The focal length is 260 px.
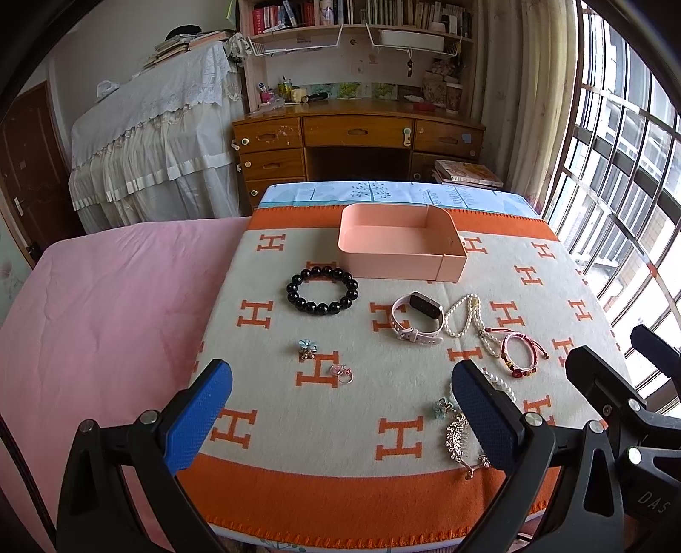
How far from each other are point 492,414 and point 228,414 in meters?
0.261

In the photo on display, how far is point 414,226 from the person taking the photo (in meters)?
0.440

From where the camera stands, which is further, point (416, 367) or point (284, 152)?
point (284, 152)

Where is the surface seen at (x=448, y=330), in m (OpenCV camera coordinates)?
(0.135, 0.051, 0.299)

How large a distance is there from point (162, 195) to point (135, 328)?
103.3cm

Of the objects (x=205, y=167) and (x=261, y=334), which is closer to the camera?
(x=261, y=334)

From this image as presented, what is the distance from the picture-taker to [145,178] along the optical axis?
1.054 m

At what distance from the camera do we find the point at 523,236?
431mm

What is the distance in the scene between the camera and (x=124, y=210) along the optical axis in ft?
3.819

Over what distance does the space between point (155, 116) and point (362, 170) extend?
124.3cm

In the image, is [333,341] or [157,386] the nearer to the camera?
[333,341]

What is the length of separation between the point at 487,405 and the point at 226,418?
10.23 inches

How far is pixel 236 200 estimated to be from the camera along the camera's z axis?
1.359m

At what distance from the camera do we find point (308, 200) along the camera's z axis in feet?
1.707

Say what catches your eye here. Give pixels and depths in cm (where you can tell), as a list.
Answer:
- orange-and-cream blanket (383, 488): 19.0 cm
- wooden desk (357, 141): 104.0 cm
- pink bed sheet (106, 306)
- pink open box (400, 242): 41.7 cm
- pink watch (417, 318): 31.9 cm
- red cord bracelet (519, 355)

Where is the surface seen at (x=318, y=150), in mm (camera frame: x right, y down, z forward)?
(-109, -720, 1236)

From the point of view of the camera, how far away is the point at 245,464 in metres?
0.208

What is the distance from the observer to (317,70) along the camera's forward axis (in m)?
1.160
